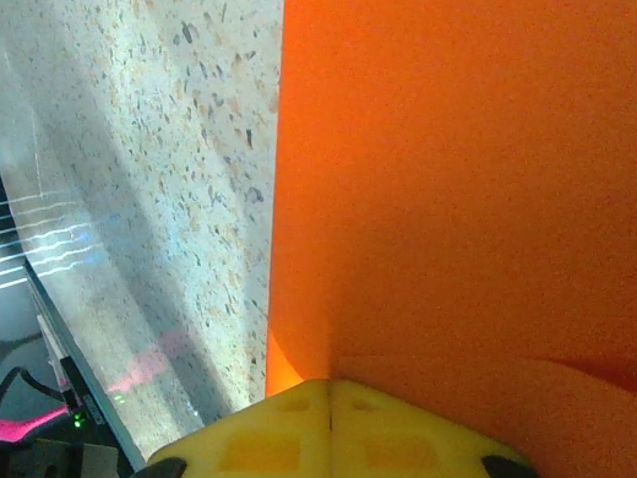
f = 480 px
What's the distance from my viewpoint to the spot at pixel (468,411)?
[1] 4.6 centimetres
[2] 3.1 centimetres
[3] 6.9 centimetres
Answer: [3] 6.9 centimetres
From the camera, how far is the spot at pixel (464,273)?
[1] 1.4 centimetres
[2] 0.6 centimetres
[3] 2.9 centimetres
[4] 6.2 centimetres
Answer: [4] 6.2 centimetres
What's the range from the camera to the spot at pixel (312,245)?
[1] 8.1 centimetres
[2] 13.0 centimetres
[3] 21.0 centimetres
Answer: [1] 8.1 centimetres
For this image, determine the depth of the spot at pixel (43,466).
[1] 16.6 centimetres
[2] 9.5 centimetres
[3] 5.4 centimetres
Answer: [1] 16.6 centimetres
What's the as-the-crow-flies distance from the spot at pixel (96,206) to the spot at pixel (350,342)?
[1] 15.6 centimetres
[2] 7.2 centimetres
Answer: [1] 15.6 centimetres
From where this photo was taken, how far away is the spot at pixel (53,66)?
[1] 37.9 centimetres
[2] 26.6 centimetres
[3] 13.1 centimetres
[4] 18.7 centimetres
Answer: [4] 18.7 centimetres
